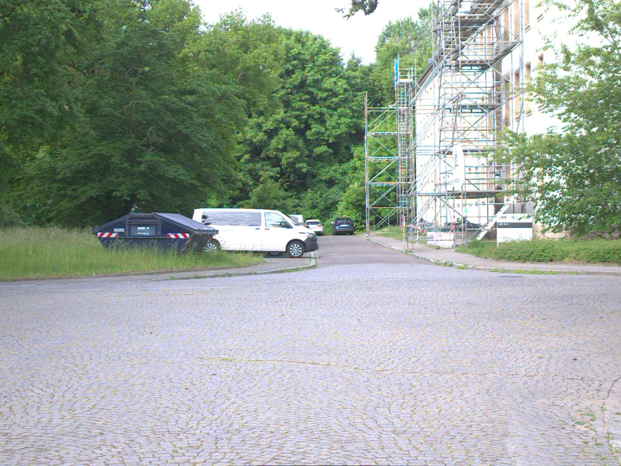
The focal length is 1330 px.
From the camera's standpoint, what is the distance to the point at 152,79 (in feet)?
233

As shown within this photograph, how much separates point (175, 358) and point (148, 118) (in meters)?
57.8

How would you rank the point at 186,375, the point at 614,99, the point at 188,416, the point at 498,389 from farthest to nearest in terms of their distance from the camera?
the point at 614,99 > the point at 186,375 > the point at 498,389 > the point at 188,416

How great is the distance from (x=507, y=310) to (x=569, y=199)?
74.0 ft

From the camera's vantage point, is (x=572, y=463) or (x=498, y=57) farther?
(x=498, y=57)

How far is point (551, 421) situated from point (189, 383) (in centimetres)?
355

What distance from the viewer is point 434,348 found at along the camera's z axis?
15.2 meters

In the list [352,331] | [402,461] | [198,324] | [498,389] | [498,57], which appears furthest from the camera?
[498,57]

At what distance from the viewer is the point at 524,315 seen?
19.8 meters

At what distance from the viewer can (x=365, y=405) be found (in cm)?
1062

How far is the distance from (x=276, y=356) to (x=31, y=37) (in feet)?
137

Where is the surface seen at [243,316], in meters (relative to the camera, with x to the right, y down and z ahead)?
(-1.00, 1.24, 19.98)

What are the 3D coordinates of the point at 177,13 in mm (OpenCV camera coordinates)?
(-7897, -12920, 78862)

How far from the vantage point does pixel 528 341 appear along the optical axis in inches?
629

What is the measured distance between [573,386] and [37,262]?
26.1 m

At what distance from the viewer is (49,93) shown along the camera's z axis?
178 feet

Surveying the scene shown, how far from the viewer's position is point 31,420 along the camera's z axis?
1027 centimetres

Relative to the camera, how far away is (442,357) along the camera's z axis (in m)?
14.2

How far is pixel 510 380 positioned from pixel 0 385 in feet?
15.5

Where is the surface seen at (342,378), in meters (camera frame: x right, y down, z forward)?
(0.29, 1.34, 12.32)

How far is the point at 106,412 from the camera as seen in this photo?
34.4 ft

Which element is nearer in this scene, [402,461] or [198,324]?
[402,461]

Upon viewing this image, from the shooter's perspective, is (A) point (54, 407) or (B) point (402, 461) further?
(A) point (54, 407)
